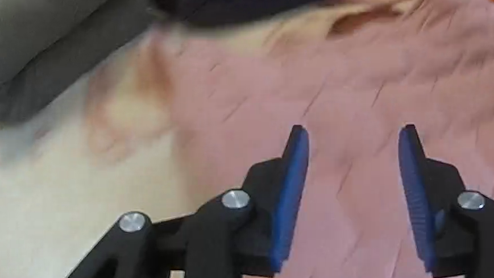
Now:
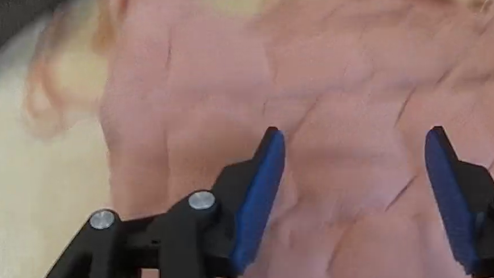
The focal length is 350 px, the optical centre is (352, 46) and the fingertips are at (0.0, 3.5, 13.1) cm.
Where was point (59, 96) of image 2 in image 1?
[116, 133]
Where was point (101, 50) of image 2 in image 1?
[145, 94]
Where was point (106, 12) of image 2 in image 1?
[140, 65]
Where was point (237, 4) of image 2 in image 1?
[245, 47]
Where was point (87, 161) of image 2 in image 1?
[153, 181]
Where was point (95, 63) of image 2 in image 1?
[142, 104]
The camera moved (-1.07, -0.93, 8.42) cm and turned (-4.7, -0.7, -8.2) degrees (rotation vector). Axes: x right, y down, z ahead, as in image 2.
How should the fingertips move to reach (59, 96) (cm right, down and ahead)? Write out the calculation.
Same point in image 1: (116, 133)
Lens distortion: too large to triangulate
Depth ≈ 17.8 cm
Right of the camera ≈ -20.5 cm
Down from the camera ≈ 3.5 cm
Offset = (right, down, depth) - fingertips = (-20.5, 3.5, 17.8) - (0.0, 3.5, 13.1) = (-20.5, 0.0, 4.7) cm
If I closed now, would that point be between the fingertips? no
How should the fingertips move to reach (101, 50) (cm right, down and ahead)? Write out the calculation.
Same point in image 1: (145, 94)
Lens distortion: too large to triangulate
Depth ≈ 21.9 cm
Right of the camera ≈ -19.4 cm
Down from the camera ≈ 0.3 cm
Offset = (right, down, depth) - fingertips = (-19.4, 0.3, 21.9) - (0.0, 3.5, 13.1) = (-19.4, -3.2, 8.8) cm
If I closed now, would that point be between the fingertips? no
